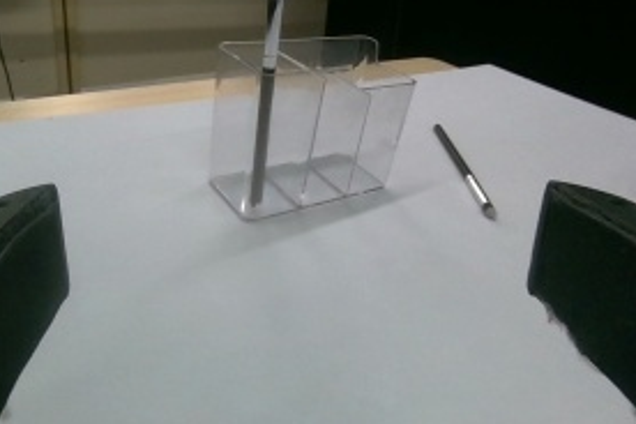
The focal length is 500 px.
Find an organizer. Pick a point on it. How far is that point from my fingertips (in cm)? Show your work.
Where the fingertips would meet: at (290, 203), depth ≈ 11.4 cm
Organizer: at (335, 125), depth ≈ 31.8 cm
Ahead = object depth - fingertip depth = 31.8 - 11.4 = 20.4 cm
Right of the fingertips ≈ 4.6 cm
Down from the fingertips ≈ -3.6 cm
Straight-line distance = √(ahead² + right² + down²) = √(20.4² + 4.6² + (-3.6)²) = 21.2 cm
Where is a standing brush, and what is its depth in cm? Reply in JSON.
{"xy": [266, 86], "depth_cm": 27.7}
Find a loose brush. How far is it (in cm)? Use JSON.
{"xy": [464, 171], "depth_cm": 41.2}
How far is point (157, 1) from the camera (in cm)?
156.6
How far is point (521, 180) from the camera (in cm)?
41.8
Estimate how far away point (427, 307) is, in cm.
27.5
